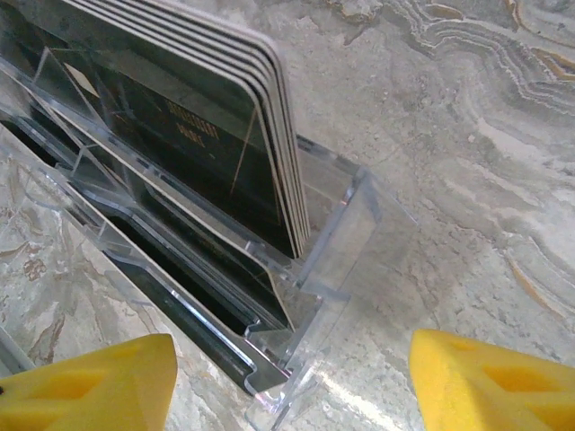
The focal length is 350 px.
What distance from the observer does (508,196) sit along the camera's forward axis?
0.131 metres

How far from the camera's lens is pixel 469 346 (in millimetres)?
79

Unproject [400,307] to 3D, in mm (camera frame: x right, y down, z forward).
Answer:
(46, 37, 143)

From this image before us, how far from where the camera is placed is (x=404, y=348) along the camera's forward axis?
140 mm

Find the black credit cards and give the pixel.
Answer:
(180, 126)

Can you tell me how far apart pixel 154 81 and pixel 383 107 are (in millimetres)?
114

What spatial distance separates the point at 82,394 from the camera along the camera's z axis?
2.90 inches

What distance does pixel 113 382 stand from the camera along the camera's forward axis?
6.7 centimetres

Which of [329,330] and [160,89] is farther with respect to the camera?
[329,330]

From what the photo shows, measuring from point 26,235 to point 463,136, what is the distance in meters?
0.290

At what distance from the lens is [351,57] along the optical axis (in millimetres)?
164

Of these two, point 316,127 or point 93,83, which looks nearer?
point 93,83

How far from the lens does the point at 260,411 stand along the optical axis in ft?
0.535

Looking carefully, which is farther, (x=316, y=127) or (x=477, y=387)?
(x=316, y=127)

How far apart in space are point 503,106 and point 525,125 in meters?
0.011

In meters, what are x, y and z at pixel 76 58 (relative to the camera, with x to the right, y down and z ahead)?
(-0.053, -0.039, 0.087)

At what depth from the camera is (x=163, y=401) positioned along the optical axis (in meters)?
0.087

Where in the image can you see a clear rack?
(346, 233)

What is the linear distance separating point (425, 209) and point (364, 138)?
0.041m
